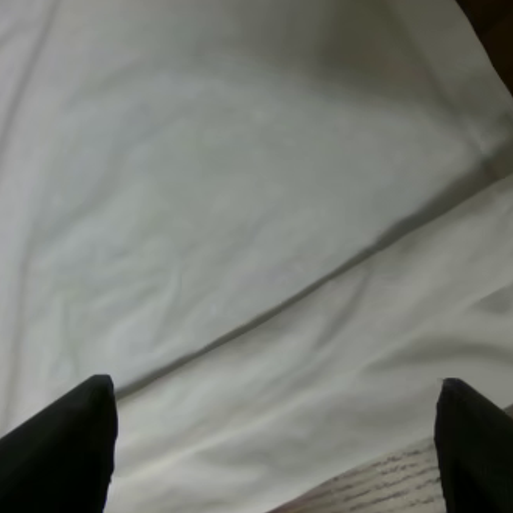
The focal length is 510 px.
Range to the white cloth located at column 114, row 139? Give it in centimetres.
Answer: 23
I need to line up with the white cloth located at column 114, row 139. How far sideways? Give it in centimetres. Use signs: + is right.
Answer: -8
